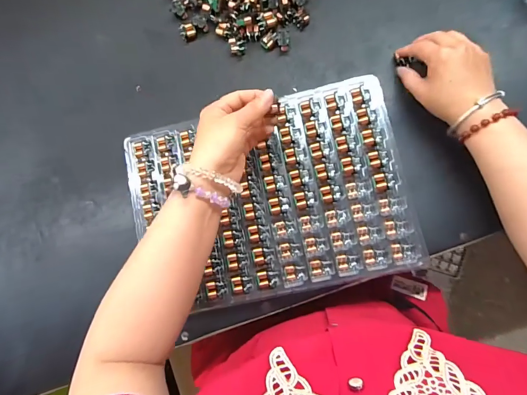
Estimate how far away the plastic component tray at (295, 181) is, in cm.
39.6
